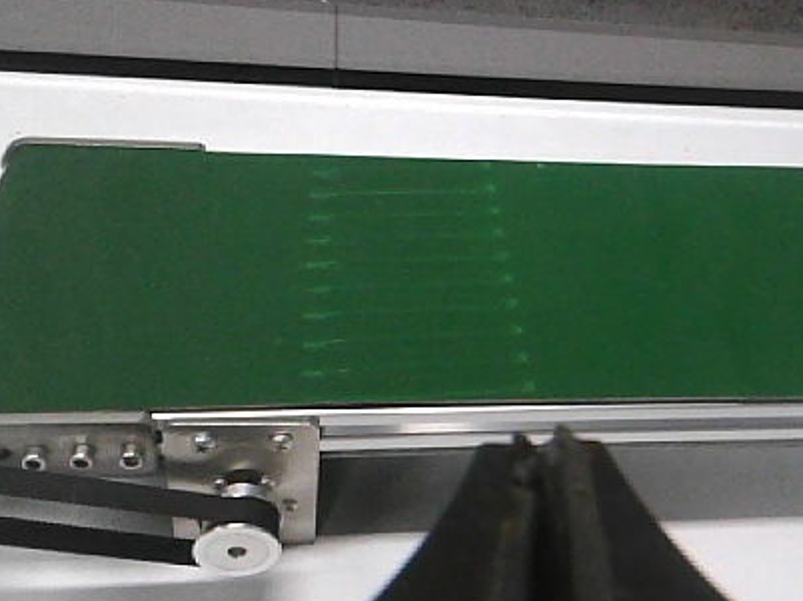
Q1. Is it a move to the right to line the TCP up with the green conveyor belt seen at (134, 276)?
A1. No

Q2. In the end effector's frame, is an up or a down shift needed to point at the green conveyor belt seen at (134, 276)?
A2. Down

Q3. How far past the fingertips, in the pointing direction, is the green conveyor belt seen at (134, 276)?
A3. 9.9 in

